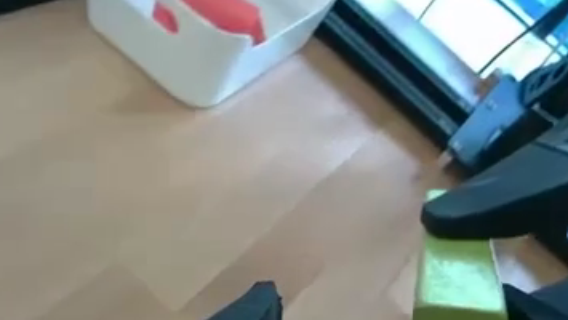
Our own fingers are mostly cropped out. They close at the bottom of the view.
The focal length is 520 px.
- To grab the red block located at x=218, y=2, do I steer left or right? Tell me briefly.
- Going by the photo, left.
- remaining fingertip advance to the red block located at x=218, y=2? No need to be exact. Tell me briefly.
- Looks like 33 cm.
